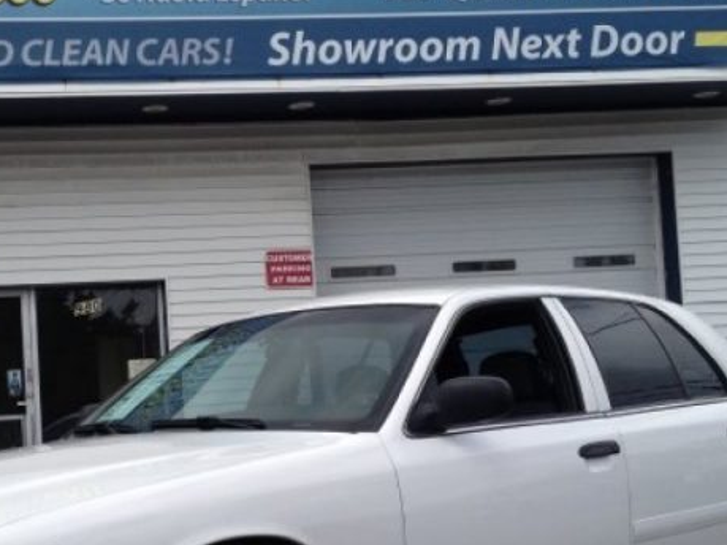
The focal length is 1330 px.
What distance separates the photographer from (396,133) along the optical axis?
1212 centimetres

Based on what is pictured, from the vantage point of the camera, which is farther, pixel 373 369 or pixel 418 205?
pixel 418 205

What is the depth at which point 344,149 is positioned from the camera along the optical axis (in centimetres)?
1197

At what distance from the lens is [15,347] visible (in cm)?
1107

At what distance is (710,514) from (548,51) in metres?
6.65

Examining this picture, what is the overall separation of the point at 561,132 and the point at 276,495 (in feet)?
29.7

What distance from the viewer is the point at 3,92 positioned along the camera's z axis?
33.0ft

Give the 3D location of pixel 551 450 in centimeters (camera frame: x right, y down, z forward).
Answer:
(66, 63, 481)

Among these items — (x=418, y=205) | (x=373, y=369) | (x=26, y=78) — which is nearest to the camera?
(x=373, y=369)

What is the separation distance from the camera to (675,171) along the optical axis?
1270 cm

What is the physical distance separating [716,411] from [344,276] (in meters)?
6.73

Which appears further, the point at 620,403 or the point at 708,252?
the point at 708,252

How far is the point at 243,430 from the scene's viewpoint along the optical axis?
455 cm

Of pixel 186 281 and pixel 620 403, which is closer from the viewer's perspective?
pixel 620 403

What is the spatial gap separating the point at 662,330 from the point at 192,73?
5.75 m

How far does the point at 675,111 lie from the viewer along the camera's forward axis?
41.9ft

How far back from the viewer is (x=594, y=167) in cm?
1280

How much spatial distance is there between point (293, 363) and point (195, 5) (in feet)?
20.8

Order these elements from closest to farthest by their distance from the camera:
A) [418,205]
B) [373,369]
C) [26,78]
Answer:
1. [373,369]
2. [26,78]
3. [418,205]

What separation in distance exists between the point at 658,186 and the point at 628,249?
2.12ft

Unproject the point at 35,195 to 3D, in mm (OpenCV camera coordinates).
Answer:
(-2761, -655, 11086)

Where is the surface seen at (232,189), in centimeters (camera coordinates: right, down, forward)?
(-114, -72, 1158)

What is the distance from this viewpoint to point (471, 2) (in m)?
11.3
